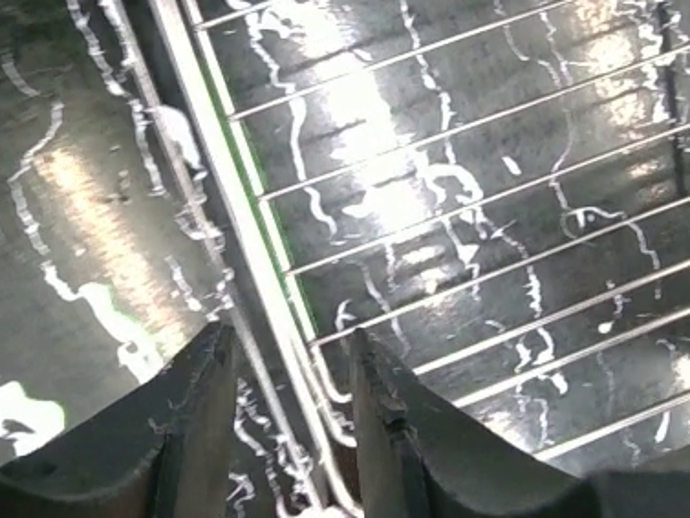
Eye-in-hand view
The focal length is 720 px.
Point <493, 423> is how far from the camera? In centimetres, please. Around 33.7 cm.
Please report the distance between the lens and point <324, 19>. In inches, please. Close to 9.9 in.
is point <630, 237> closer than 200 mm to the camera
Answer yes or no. No.
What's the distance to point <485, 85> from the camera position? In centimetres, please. About 27.7 cm from the camera.
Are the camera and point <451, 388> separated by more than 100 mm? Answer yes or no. Yes.
